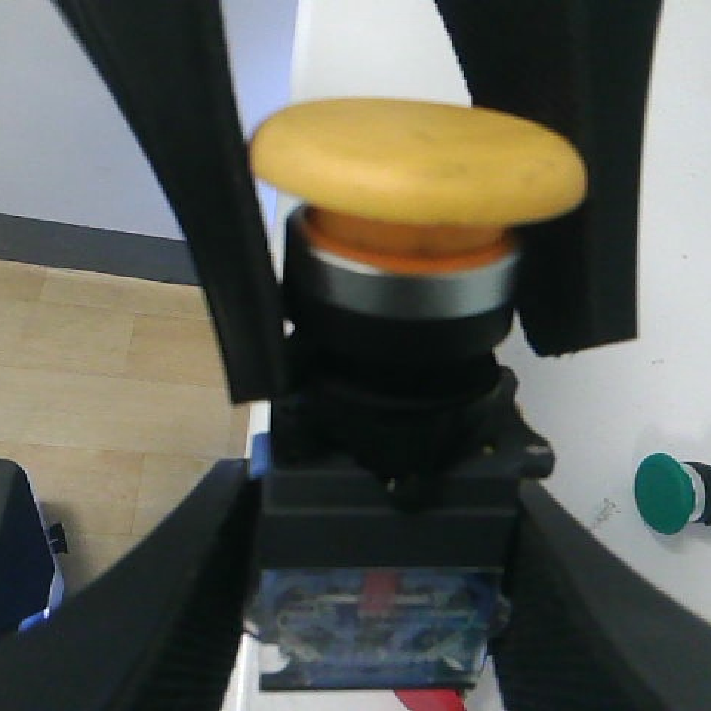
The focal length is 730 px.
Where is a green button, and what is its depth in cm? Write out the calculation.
Location: (662, 482)
Opposite edges: (665, 455), (665, 532)
Apparent size = 532 − 455 = 77 px
Real size ≈ 3.7 cm
Distance from the camera = focal length × real size ÷ apparent size = 730 × 3.7 ÷ 77 = 35.1 cm
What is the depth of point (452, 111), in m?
0.093
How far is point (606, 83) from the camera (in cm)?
8.9
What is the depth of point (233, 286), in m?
0.081
